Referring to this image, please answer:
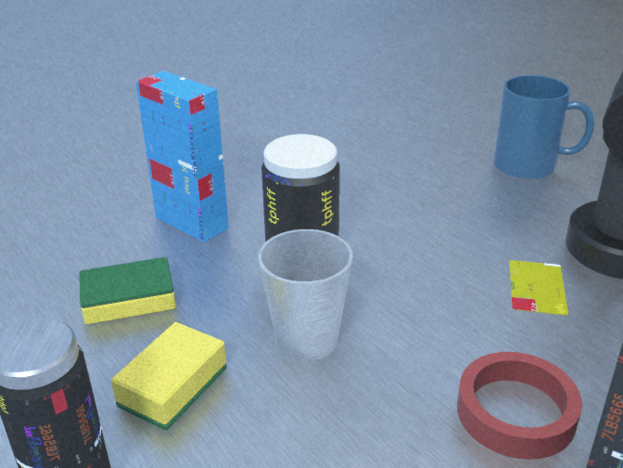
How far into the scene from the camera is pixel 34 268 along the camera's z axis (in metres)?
0.81

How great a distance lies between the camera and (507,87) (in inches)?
37.85

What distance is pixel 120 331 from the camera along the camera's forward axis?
0.72 meters

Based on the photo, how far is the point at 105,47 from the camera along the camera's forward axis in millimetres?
1402

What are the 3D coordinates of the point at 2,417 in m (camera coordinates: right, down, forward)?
(-0.206, 0.122, 0.494)

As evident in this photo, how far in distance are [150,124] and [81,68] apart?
1.892 ft

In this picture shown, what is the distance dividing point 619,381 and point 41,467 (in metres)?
0.38

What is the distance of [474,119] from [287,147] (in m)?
0.46

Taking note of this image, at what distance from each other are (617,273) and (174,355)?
18.25 inches

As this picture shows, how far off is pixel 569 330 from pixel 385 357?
7.27 inches

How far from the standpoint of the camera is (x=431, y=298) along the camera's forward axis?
29.86 inches

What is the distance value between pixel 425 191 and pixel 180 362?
0.43m

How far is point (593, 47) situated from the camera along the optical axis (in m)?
1.37

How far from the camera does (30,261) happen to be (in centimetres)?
82.0

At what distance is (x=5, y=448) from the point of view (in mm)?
601

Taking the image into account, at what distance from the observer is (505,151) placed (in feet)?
3.16

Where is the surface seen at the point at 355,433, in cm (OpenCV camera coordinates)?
(3.6, 16.4, 61.1)

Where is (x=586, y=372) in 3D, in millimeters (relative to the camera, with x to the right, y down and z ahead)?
(247, 125, 667)
